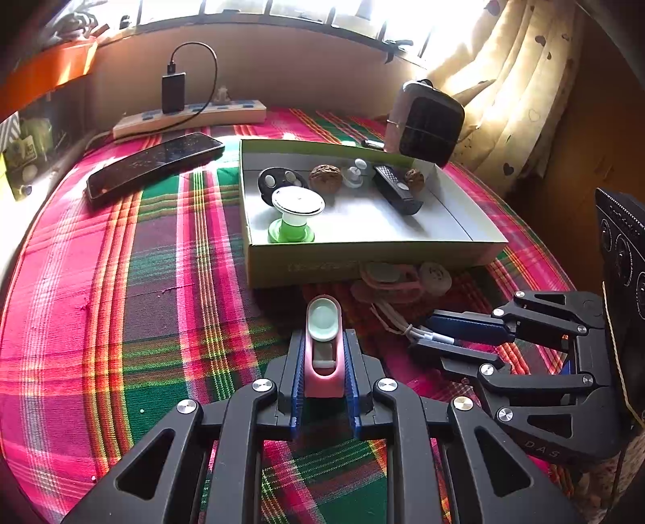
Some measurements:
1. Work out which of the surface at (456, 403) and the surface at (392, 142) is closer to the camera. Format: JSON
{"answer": "surface at (456, 403)"}
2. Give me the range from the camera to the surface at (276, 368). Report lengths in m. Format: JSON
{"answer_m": 0.091}
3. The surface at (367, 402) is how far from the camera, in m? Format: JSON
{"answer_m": 0.073}
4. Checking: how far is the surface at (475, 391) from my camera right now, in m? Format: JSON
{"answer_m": 0.102}
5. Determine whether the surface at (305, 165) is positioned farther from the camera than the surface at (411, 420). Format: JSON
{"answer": true}
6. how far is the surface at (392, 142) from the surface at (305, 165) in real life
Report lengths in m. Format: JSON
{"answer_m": 0.158}
